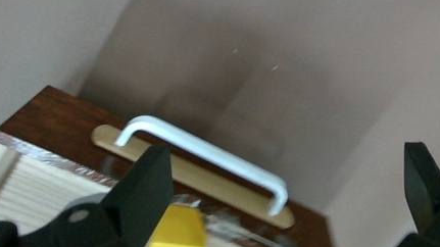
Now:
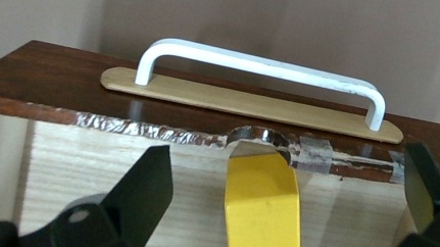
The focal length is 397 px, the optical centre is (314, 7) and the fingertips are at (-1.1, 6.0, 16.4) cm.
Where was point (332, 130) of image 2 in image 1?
[243, 208]
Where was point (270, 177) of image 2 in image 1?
[189, 230]
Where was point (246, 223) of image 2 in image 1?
out of view
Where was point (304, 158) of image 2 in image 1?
[217, 228]
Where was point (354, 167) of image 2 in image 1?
[249, 242]
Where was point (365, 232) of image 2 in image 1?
out of view
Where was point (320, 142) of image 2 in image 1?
[231, 217]
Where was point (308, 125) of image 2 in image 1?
[227, 201]
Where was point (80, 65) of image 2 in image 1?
[79, 117]
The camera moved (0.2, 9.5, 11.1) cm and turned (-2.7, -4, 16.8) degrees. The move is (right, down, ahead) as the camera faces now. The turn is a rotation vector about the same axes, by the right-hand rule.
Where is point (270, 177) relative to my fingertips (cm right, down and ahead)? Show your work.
Match in image 1: (189, 230)
Lens distortion: small
With the camera's turn undone = (189, 230) rotated by (2.7, 4, -16.8) degrees = (285, 225)
Disparity in y = 225 − 177 = 48 px
Pixels from centre = 225 − 7 = 218 px
Depth = (focal length × move down − pixels from centre × move ahead) ÷ disparity = (397 × 9.5 − 218 × 11.1) ÷ 48 = (3771.5 − 2419.8) ÷ 48 = 1351.7 ÷ 48 = 28.2 cm
Right of the camera = (x − centre x) × depth ÷ focal length = (270 − 314) × 28.2 ÷ 397 = -3.1 cm
Down from the camera = (y − centre y) × depth ÷ focal length = (177 − 7) × 28.2 ÷ 397 = 12.1 cm
Offset = (right, down, depth) − fingertips = (-3.1, 12.1, 28.2) − (-1.1, 6.0, 16.4) = (-2.0, 6.1, 11.8) cm
Between the fingers? no
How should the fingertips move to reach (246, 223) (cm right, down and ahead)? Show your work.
Match in image 1: out of view, so can't triangulate
Depth by eye ≈ 25.7 cm
Right of the camera ≈ -4.5 cm
Down from the camera ≈ 14.1 cm
Offset = (right, down, depth) − fingertips = (-4.5, 14.1, 25.7) − (-1.1, 6.0, 16.4) = (-3.4, 8.1, 9.3) cm
Between the fingers? no
